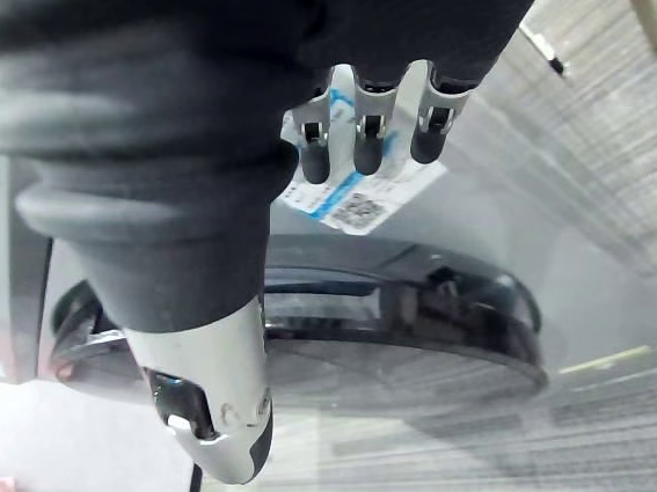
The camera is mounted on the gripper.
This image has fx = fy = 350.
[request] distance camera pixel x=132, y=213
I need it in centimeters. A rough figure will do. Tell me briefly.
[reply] Pixel x=132, y=213 has a depth from the camera of 5 centimeters.
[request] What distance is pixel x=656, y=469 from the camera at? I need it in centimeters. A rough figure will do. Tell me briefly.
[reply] The distance from the camera to pixel x=656, y=469 is 43 centimeters.
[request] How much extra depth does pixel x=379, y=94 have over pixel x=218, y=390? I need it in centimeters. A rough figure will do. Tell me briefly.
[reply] Relative to the camera, pixel x=379, y=94 is deeper than pixel x=218, y=390 by 6 centimeters.
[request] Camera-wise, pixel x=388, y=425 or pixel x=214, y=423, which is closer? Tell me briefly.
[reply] Of pixel x=388, y=425 and pixel x=214, y=423, the lower depth value goes to pixel x=214, y=423.
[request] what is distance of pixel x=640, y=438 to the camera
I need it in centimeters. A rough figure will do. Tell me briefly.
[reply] Looking through the camera, pixel x=640, y=438 is about 45 centimeters away.
